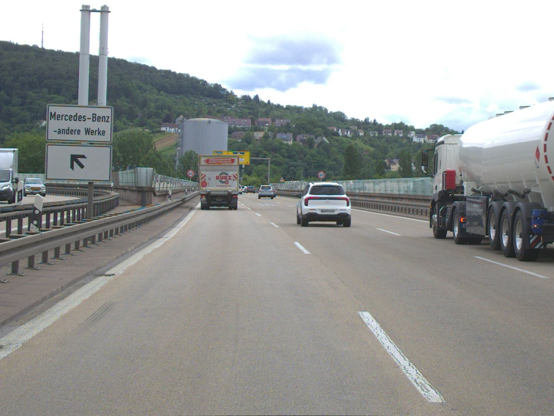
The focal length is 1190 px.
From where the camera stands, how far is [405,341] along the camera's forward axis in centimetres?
1189

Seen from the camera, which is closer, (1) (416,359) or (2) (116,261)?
(1) (416,359)

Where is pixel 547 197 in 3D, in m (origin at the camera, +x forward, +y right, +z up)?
(24.00, 5.49, 0.21)

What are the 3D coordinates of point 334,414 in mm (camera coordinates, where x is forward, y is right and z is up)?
(8129, 392, -1400)

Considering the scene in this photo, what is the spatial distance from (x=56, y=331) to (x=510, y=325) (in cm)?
499

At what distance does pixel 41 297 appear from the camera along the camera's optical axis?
15077mm

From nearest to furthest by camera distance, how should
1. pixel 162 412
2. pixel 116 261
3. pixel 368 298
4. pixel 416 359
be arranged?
pixel 162 412 < pixel 416 359 < pixel 368 298 < pixel 116 261

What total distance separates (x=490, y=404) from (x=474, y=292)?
8881 millimetres

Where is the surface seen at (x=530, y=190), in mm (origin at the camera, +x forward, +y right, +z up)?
(25334, 5423, 380)

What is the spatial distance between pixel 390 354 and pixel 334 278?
852 cm

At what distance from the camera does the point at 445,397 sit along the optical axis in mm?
8741

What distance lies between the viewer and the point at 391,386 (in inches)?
361

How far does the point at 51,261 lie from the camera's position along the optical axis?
69.0ft

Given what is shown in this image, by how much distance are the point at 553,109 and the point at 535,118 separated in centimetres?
111

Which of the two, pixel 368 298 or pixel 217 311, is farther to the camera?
pixel 368 298

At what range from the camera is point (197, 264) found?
22.5 metres

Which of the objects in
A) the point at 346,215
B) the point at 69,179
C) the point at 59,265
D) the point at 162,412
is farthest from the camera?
the point at 346,215

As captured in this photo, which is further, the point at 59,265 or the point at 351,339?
the point at 59,265

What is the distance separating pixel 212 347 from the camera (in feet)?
37.2

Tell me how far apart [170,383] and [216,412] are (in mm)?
1322

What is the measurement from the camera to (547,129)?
23313 mm

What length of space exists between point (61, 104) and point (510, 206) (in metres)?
12.3

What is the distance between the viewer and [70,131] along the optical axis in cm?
2886
